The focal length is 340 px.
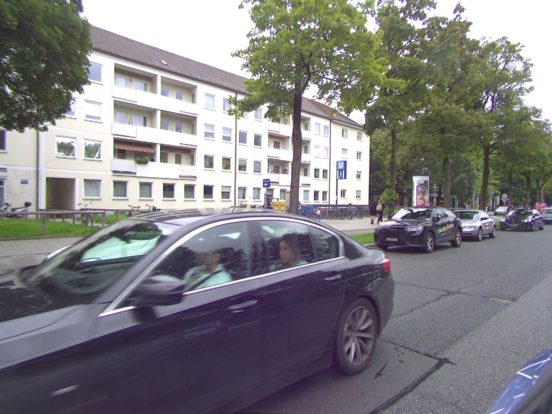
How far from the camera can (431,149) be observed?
20756mm

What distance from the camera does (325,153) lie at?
4819 centimetres

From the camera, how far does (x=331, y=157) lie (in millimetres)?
48346

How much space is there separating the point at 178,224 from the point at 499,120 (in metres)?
25.2

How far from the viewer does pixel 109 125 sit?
87.0ft

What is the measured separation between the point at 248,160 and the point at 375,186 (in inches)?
1211

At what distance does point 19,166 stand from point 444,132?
2779cm

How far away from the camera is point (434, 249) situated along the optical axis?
11765mm

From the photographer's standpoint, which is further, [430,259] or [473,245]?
[473,245]

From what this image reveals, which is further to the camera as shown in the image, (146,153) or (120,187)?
(146,153)

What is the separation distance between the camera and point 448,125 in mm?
21775

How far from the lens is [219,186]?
3454 centimetres

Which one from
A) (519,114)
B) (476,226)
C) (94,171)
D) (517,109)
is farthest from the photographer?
(94,171)

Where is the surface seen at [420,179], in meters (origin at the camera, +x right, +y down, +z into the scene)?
(13.19, -2.45, 32.42)

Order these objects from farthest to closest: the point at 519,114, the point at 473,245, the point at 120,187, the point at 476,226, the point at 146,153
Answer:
the point at 146,153
the point at 120,187
the point at 519,114
the point at 476,226
the point at 473,245

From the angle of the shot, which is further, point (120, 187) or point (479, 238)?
point (120, 187)

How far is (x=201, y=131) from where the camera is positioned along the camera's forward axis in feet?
108

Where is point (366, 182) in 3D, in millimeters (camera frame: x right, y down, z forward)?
(14220, -3787, 55381)

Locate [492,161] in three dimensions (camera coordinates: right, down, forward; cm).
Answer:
(1872, -382, 3102)

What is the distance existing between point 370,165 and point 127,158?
146 ft

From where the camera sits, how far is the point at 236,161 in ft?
118

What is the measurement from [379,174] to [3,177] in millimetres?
54807

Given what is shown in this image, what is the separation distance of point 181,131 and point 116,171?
324 inches
